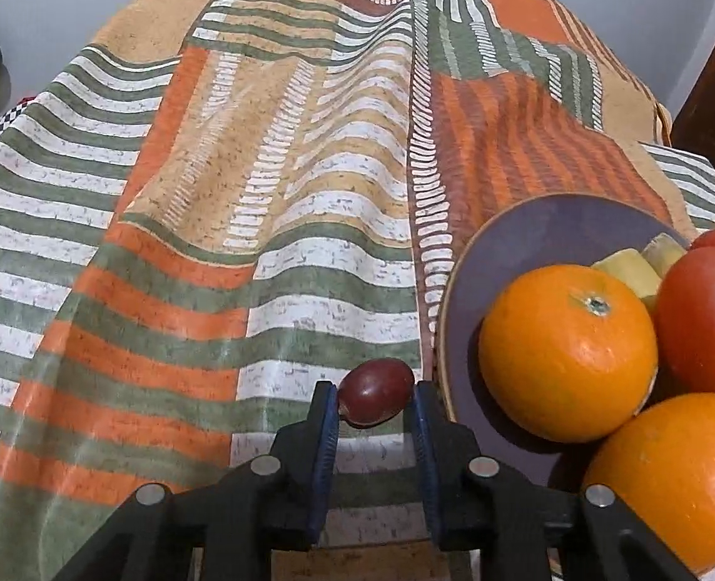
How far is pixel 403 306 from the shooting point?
0.15 metres

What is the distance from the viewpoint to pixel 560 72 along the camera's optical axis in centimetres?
27.8

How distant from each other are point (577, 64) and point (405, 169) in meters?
0.28

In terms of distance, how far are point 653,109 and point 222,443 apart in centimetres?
55.6

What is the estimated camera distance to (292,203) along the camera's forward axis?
0.17 meters

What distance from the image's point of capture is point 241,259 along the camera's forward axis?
0.536 ft

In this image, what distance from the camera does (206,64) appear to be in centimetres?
23.7

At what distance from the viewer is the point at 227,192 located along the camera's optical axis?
181mm

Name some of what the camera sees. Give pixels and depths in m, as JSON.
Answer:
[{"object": "purple plate", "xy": [461, 331], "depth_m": 0.136}, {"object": "small dark-red oval fruit", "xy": [376, 391], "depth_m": 0.116}, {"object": "striped bedspread", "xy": [189, 268], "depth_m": 0.156}]

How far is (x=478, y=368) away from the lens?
12.9 centimetres

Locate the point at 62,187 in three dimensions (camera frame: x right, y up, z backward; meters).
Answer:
(-0.167, 0.058, -0.164)

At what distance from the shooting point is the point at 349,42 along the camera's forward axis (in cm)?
28.0

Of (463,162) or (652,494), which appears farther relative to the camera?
(463,162)

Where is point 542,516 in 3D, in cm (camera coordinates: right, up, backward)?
(3.5, -4.4, -5.8)

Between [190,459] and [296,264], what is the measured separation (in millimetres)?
82

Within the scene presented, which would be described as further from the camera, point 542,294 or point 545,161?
point 545,161

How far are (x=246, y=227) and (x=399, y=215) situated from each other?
0.07 meters

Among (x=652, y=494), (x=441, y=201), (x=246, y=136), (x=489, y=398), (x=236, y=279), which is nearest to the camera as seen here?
(x=652, y=494)
